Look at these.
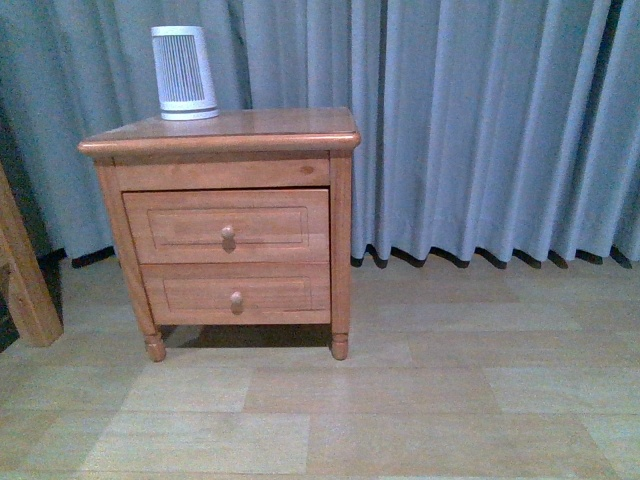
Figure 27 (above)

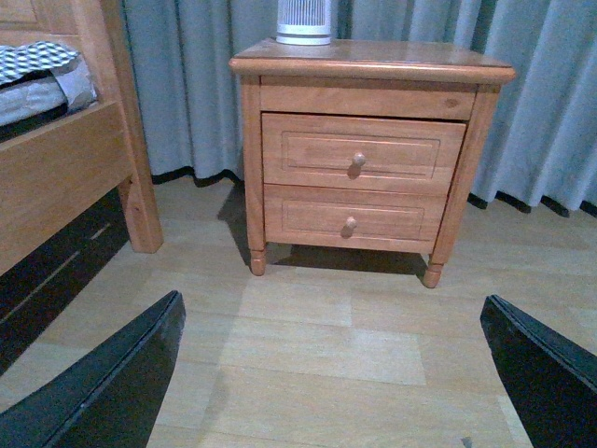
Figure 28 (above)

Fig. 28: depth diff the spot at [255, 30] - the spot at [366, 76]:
299 mm
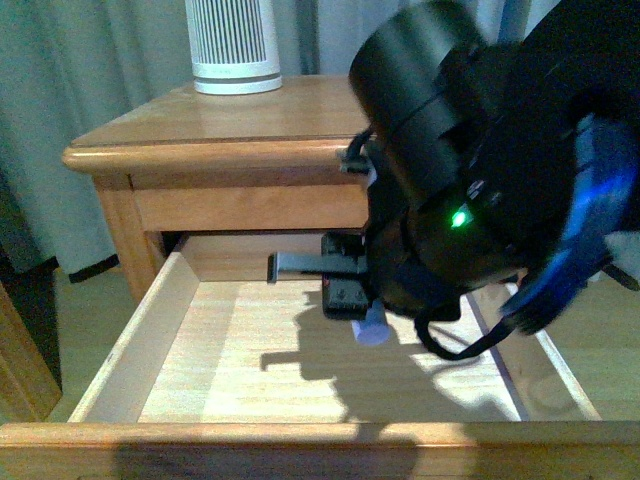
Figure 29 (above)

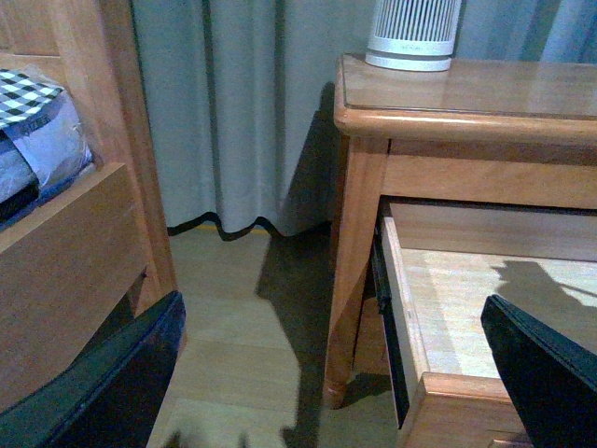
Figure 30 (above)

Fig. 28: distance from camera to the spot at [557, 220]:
1131 mm
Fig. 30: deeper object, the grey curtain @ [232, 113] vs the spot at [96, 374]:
The grey curtain @ [232, 113]
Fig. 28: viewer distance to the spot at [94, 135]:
670 mm
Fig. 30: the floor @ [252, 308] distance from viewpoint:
791 mm
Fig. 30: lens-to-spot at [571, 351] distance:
76 mm
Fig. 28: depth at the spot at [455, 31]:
865 mm
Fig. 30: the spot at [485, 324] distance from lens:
100 mm
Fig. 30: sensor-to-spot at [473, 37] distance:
685 mm
